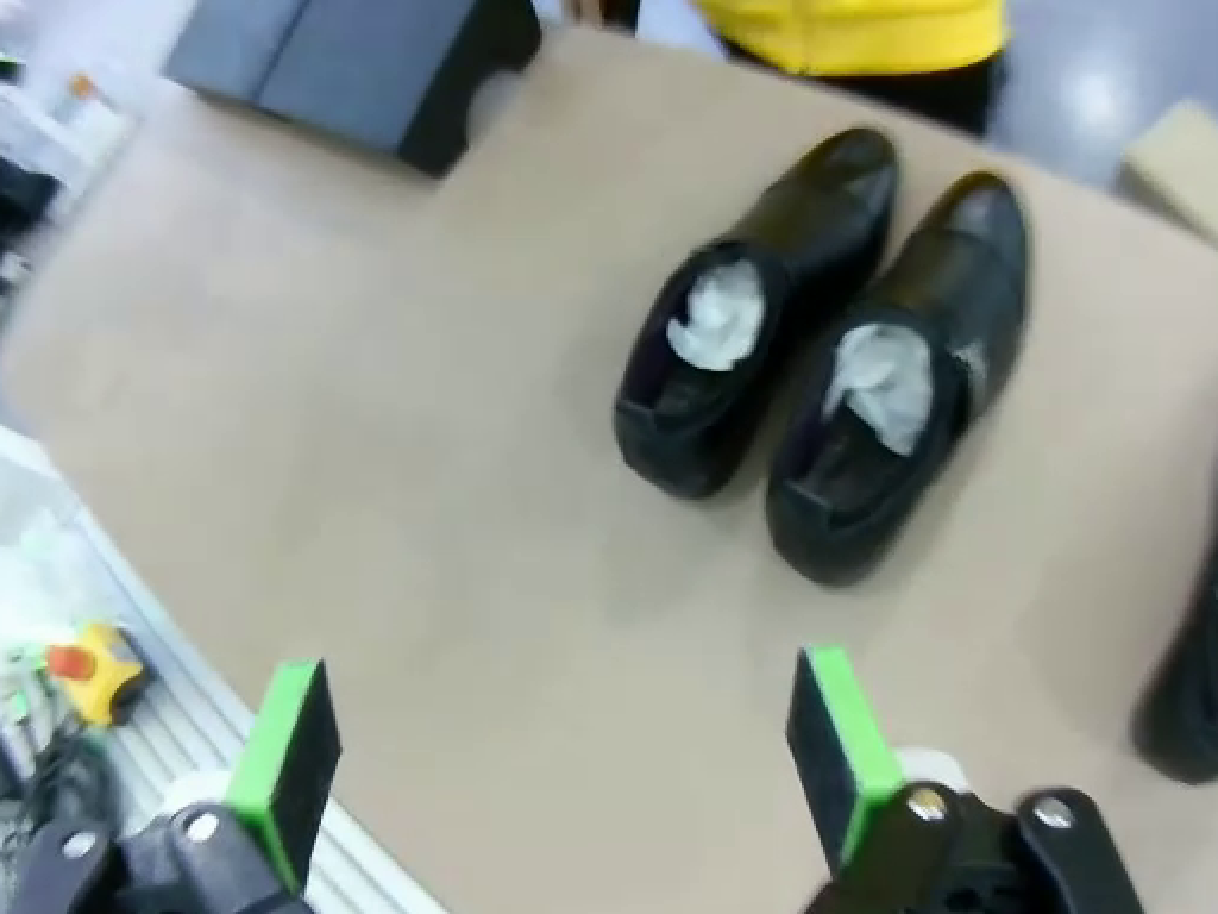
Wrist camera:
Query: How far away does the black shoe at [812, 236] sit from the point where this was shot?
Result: 467 millimetres.
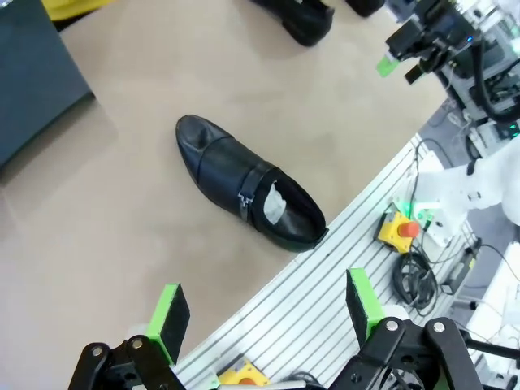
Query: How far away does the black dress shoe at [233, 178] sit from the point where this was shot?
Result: 394 millimetres.
